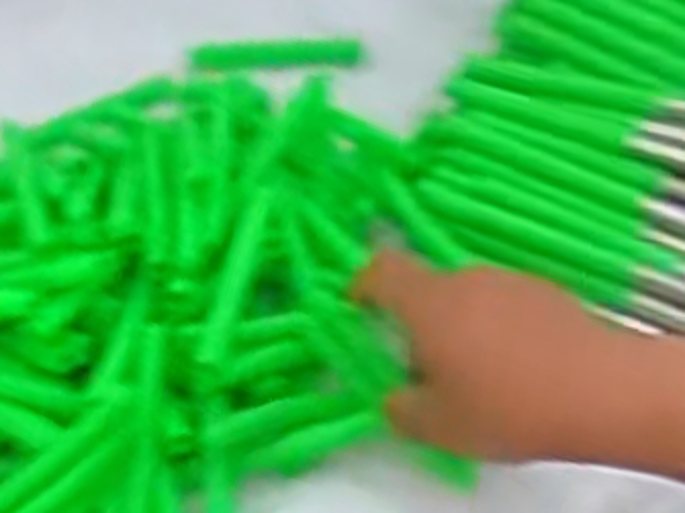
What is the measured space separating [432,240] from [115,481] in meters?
0.202

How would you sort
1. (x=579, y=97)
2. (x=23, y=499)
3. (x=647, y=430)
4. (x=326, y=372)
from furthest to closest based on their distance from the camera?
(x=579, y=97) > (x=326, y=372) > (x=23, y=499) > (x=647, y=430)

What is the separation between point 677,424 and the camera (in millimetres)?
438

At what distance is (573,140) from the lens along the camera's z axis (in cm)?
61.7

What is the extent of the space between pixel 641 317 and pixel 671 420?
0.157 meters

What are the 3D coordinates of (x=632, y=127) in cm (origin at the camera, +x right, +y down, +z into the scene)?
(14.1, -6.2, 61.1)

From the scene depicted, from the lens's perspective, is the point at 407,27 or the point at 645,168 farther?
the point at 407,27

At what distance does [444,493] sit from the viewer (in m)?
0.548

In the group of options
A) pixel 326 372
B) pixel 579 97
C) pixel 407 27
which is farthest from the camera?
pixel 407 27

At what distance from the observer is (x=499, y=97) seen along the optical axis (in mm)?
630

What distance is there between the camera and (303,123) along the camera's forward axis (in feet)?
2.059

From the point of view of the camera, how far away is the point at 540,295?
1.644 feet

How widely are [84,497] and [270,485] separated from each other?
0.083 meters

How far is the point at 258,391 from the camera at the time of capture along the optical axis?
1.830ft

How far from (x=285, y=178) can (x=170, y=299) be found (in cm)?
11.9

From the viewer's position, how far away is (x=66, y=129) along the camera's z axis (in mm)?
619

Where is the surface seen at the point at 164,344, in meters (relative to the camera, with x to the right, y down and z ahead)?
(-0.078, 0.038, 0.530)

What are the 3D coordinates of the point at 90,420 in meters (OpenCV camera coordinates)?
(-0.105, 0.068, 0.500)

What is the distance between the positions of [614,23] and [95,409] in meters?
0.319

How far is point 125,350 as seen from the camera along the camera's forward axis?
1.725ft

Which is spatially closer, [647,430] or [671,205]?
[647,430]

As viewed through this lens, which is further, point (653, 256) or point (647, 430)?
point (653, 256)
